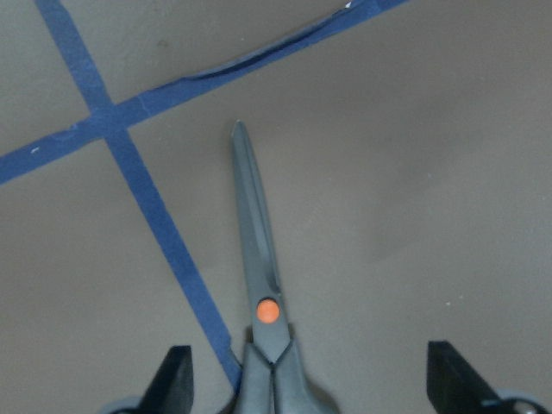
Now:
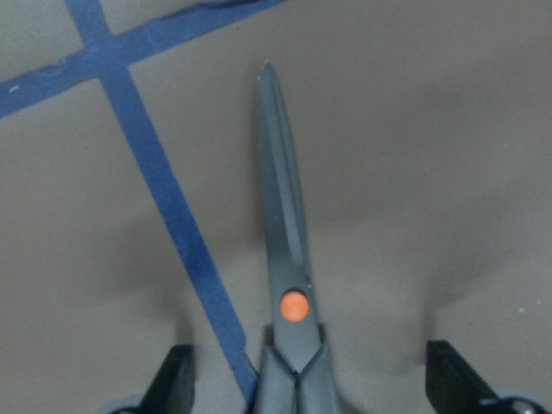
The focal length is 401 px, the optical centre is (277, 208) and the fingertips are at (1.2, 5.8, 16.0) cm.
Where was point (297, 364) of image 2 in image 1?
[272, 356]
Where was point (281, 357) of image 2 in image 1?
[259, 351]
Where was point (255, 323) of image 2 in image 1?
[238, 325]
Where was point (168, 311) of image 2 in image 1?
[166, 319]
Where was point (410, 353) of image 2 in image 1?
[361, 342]
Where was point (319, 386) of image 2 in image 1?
[290, 372]
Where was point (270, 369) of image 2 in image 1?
[251, 361]
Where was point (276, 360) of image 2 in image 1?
[255, 354]
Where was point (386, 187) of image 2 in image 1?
[339, 213]
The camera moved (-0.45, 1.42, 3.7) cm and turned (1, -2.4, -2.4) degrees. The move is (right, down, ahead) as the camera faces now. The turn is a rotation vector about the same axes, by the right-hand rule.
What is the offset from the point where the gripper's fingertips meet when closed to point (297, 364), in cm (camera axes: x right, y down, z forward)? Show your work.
Same point in image 1: (272, 356)
Lens distortion: small
Corrected for the turn = (272, 356) rotated by (-1, 2.4, 2.4) degrees = (282, 364)
Parallax in x = 282 - 297 = -15 px
Pixels from centre = 282 - 277 = 5 px
Depth = (focal length × move right - pixels from centre × move ahead) / parallax = (401 × (-0.45) - 5 × 3.7) / (-15) = (-180.45 - 18.5) / (-15) = -198.95 / (-15) = 13.3 cm
Right of the camera = (x - centre x) × depth / focal length = (297 - 277) × 13.3 / 401 = 0.7 cm
Down from the camera = (y - centre y) × depth / focal length = (364 - 208) × 13.3 / 401 = 5.2 cm
From the fingertips = (right, down, depth) - fingertips = (0.7, 5.2, 13.3) - (1.2, 5.8, 16.0) = (-0.5, -0.6, -2.7) cm
If I closed now, would that point be between the fingertips? maybe
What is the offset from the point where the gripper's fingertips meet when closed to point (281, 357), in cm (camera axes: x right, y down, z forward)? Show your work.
Same point in image 1: (259, 351)
Lens distortion: small, but the point shifts too little to triangulate reliably
Depth by eye ≈ 14.1 cm
Right of the camera = (x - centre x) × depth / focal length = (281 - 277) × 14.1 / 401 = 0.1 cm
Down from the camera = (y - centre y) × depth / focal length = (357 - 208) × 14.1 / 401 = 5.2 cm
From the fingertips = (right, down, depth) - fingertips = (0.1, 5.2, 14.1) - (1.2, 5.8, 16.0) = (-1.1, -0.6, -1.9) cm
If I closed now, would that point be between the fingertips? yes
